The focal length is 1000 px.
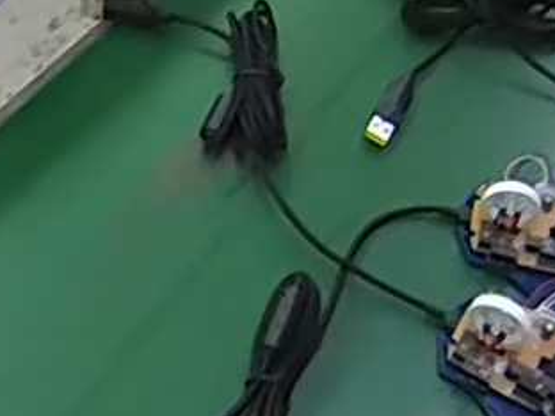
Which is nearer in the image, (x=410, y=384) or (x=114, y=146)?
(x=410, y=384)

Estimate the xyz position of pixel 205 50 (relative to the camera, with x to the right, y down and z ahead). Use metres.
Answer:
(-0.038, -0.084, 0.538)

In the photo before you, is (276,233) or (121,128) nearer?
(276,233)

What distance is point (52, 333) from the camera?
433 mm

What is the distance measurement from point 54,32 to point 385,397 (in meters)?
0.262

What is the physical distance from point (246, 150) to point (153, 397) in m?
0.133

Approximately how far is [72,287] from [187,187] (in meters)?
0.072

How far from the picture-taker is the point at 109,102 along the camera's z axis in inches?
20.57

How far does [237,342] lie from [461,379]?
0.309 feet

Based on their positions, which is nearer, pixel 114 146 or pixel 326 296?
pixel 326 296

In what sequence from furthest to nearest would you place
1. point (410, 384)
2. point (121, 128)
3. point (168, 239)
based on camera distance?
point (121, 128), point (168, 239), point (410, 384)

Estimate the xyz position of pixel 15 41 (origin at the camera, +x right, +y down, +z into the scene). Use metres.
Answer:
(-0.133, -0.085, 0.529)

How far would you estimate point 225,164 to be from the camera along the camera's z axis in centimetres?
49.2

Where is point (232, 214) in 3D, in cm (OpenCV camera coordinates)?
(-2.1, 0.3, 47.0)

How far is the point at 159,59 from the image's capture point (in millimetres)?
537

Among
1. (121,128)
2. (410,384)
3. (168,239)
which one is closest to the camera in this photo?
(410,384)

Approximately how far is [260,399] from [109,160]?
0.157 metres

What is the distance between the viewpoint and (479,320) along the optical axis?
41.4cm

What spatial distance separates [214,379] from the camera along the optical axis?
16.22 inches

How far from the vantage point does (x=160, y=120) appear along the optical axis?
51.0 centimetres

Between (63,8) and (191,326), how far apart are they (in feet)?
0.690

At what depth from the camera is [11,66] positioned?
1.697ft

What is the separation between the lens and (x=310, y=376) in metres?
0.415
